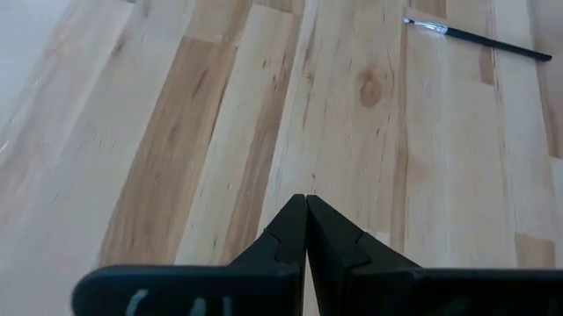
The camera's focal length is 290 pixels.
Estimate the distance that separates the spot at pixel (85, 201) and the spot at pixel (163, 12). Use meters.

Around 0.153 m.

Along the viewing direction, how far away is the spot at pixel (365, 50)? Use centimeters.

Around 23.7 cm.

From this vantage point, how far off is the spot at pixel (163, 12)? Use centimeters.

Around 22.3 cm.

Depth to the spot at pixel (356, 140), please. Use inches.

Around 8.2 in.

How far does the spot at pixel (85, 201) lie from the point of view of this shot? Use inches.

Around 6.7 in.

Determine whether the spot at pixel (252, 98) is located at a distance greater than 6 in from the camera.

Yep.

